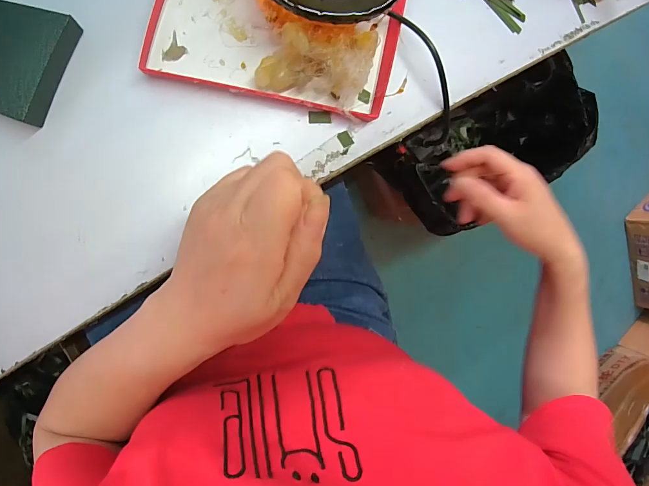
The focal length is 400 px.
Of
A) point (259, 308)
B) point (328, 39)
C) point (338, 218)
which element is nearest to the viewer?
point (259, 308)

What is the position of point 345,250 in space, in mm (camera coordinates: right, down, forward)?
(26, 9, 477)

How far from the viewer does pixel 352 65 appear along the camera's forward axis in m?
0.263

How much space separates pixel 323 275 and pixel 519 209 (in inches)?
9.07

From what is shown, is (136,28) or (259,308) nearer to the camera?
(259,308)

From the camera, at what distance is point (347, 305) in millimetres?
452

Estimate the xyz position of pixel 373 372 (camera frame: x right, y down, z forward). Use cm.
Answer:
(3.4, 9.1, 26.6)

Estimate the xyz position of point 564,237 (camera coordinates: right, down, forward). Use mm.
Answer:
(219, -2, 313)

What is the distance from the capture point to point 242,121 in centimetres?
29.7

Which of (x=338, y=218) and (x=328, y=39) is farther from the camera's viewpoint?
(x=338, y=218)

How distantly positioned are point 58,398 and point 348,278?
338 millimetres

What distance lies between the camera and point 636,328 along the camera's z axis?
4.448 feet

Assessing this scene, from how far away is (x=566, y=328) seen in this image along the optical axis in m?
0.321

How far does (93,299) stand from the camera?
28.5cm

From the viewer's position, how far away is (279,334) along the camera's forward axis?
0.351m

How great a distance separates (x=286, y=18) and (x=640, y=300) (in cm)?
190.9

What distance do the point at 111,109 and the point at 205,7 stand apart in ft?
0.370

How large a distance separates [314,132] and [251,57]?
80 millimetres

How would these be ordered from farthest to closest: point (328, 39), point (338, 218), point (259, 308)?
point (338, 218) > point (328, 39) > point (259, 308)

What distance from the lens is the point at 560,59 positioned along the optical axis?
27.64 inches

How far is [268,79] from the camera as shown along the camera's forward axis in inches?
10.86

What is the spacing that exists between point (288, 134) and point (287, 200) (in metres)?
0.137
